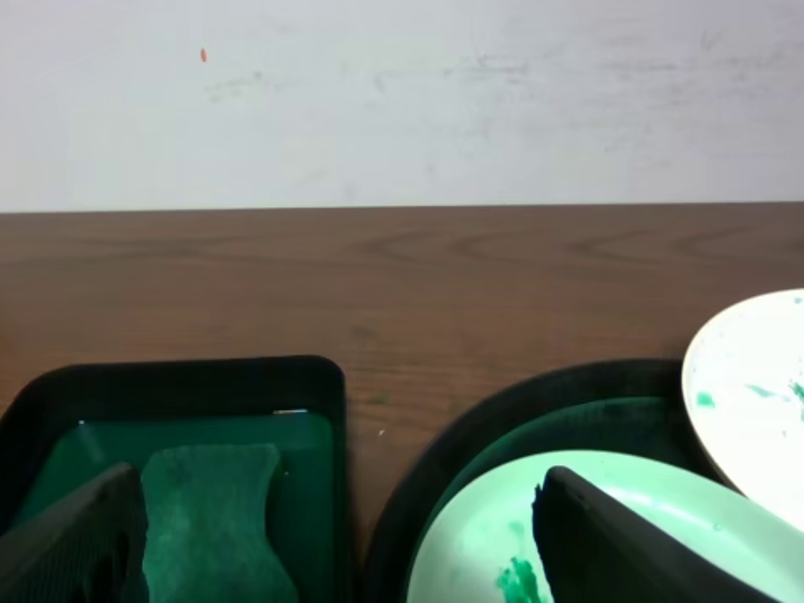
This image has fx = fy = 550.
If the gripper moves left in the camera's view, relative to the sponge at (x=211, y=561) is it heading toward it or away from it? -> toward it
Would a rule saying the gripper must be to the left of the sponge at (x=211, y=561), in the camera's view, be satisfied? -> no
